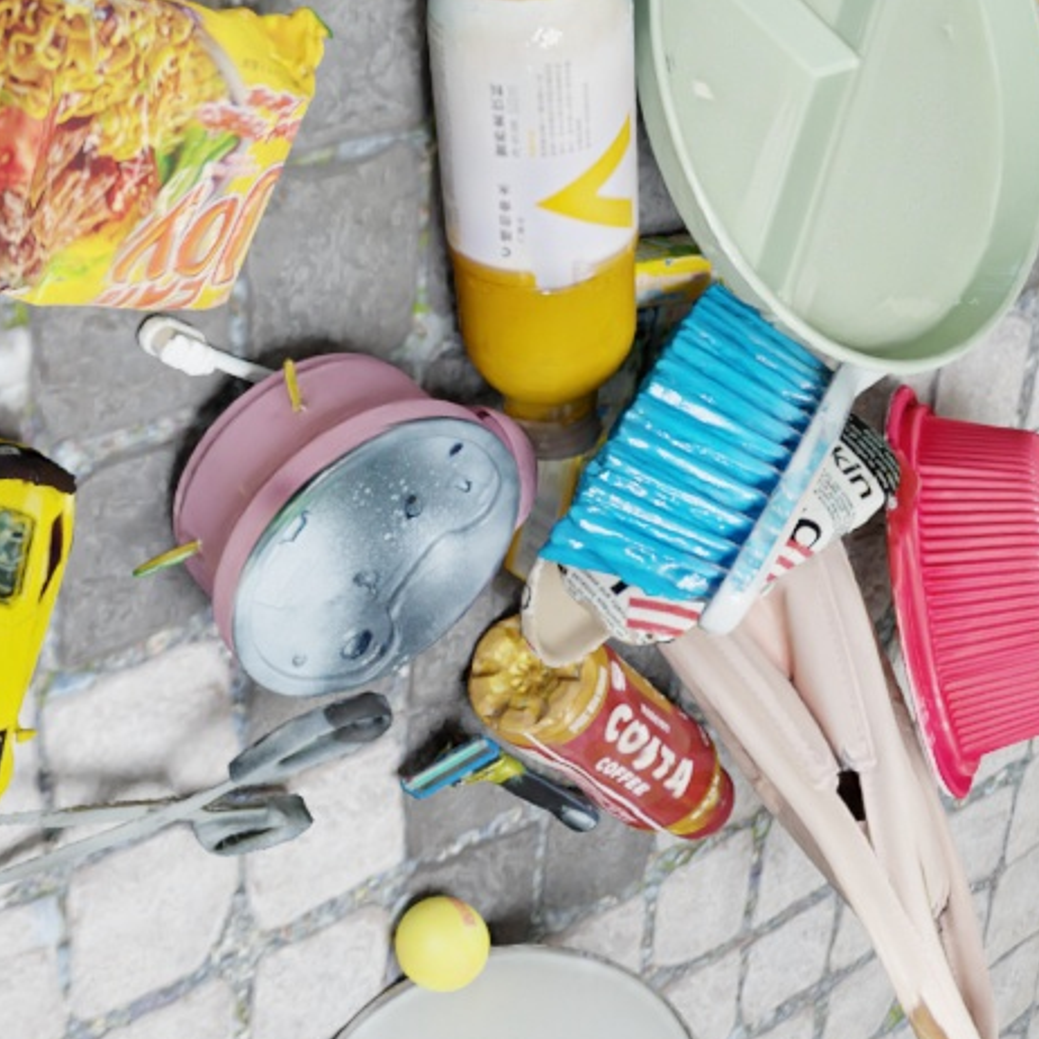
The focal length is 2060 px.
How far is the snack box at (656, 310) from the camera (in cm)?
83.1
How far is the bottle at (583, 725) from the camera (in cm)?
89.8
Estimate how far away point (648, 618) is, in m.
0.777
